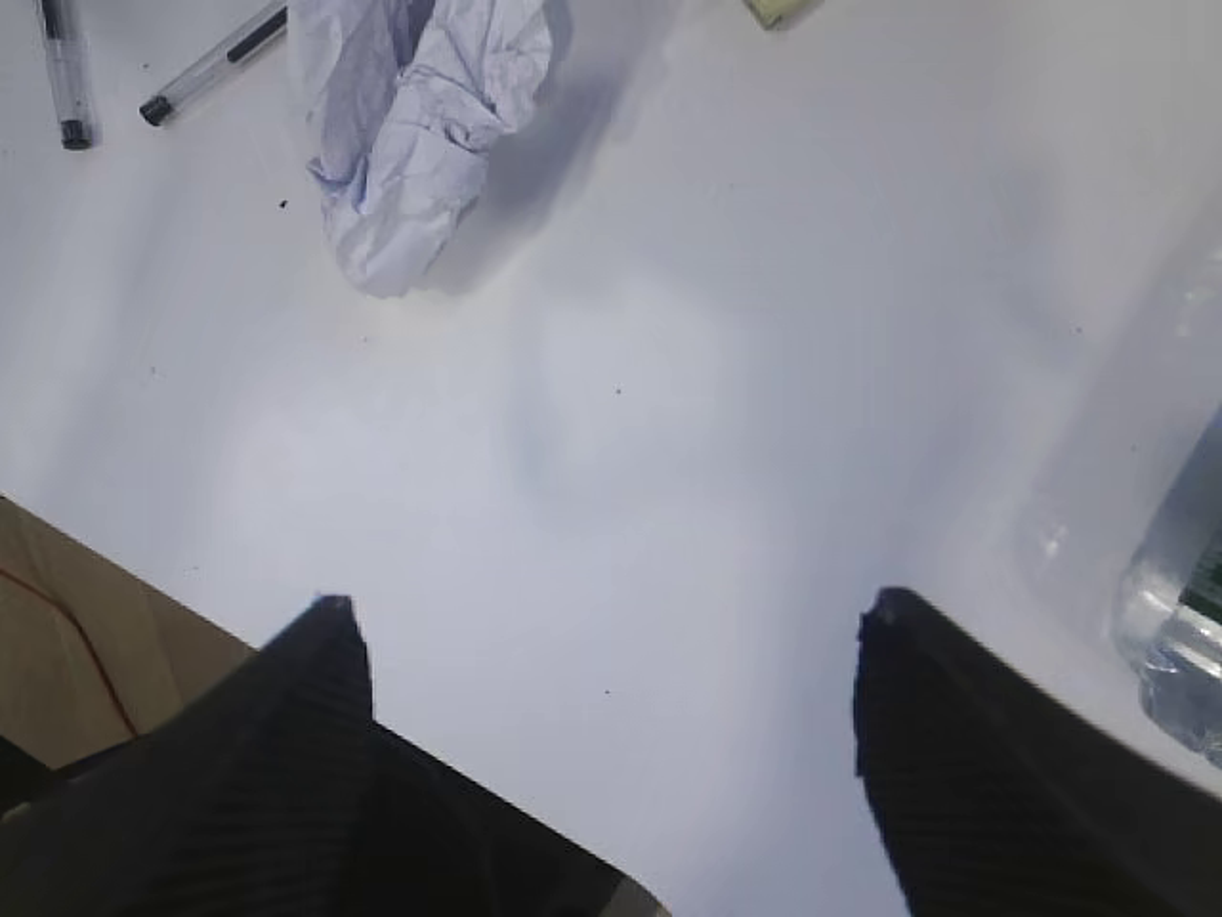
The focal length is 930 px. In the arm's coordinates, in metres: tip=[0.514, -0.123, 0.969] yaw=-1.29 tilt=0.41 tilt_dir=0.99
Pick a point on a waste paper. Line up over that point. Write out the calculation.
Waste paper: pixel (426, 106)
Going straight down, the gripper lands at: (749, 437)
Gap right in the picture ~ -0.088 m
Gap up in the picture ~ 0.097 m
Picture right, in the arm's axes = (cos(yaw), sin(yaw)) = (cos(-1.29), sin(-1.29)) = (0.277, -0.961)
Picture up, in the arm's axes = (-sin(yaw), cos(yaw)) = (0.961, 0.277)
Move = gap right * picture right + gap up * picture up = -0.088 * (0.277, -0.961) + 0.097 * (0.961, 0.277) = (0.069, 0.111) m
Goal = tip + move = (0.514, -0.123) + (0.069, 0.111) = (0.583, -0.012) m
Distance to move = sqrt(0.069**2 + 0.111**2) = 0.131 m
Lined up to begin with (within 0.02 m)? 0.131 >= 0.02, so no
